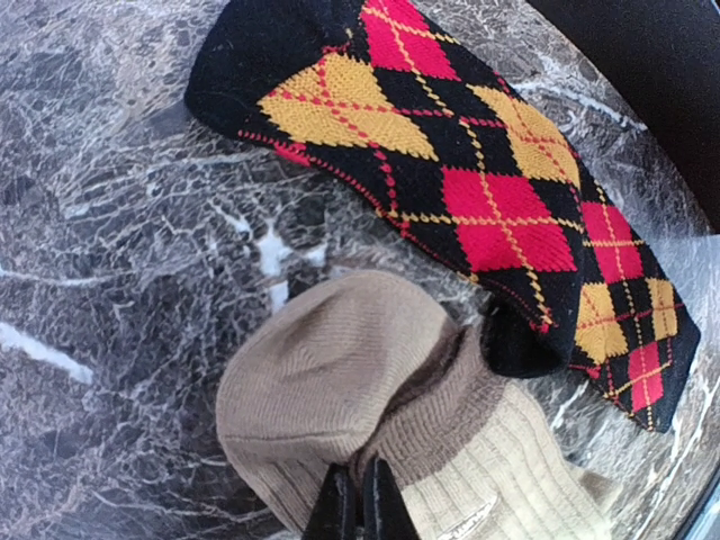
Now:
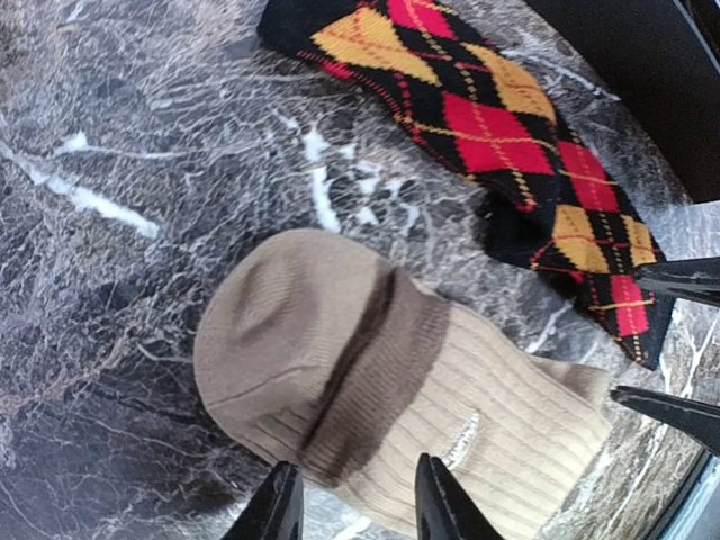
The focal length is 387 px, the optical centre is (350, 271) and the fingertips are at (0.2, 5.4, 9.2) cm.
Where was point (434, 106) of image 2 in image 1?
[428, 190]
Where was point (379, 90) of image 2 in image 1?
[353, 182]
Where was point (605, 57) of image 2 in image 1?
[639, 85]
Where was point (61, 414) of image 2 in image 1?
out of view
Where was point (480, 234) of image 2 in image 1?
[484, 337]
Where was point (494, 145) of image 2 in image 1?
[505, 229]
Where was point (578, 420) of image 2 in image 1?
[586, 526]
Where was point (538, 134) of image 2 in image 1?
[560, 210]
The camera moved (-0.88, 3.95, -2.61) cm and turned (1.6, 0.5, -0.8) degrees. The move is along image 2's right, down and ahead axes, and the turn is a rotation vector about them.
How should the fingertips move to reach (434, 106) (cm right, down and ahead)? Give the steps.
Match in image 1: (428, 190)
Lens distortion: too large to triangulate
Depth ~ 12.9 cm
Right of the camera ~ 3.1 cm
Down from the camera ~ -6.0 cm
From the fingertips = (right, down, depth) - fingertips = (3.1, -6.0, 12.9) - (0.2, 5.4, 9.2) = (2.9, -11.4, 3.7) cm
Is that point where the fingertips would close? no
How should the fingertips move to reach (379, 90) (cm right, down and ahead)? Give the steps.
Match in image 1: (353, 182)
Lens distortion: too large to triangulate
Depth ~ 11.8 cm
Right of the camera ~ 1.0 cm
Down from the camera ~ -6.0 cm
From the fingertips = (right, down, depth) - fingertips = (1.0, -6.0, 11.8) - (0.2, 5.4, 9.2) = (0.8, -11.4, 2.6) cm
Is that point where the fingertips would close? no
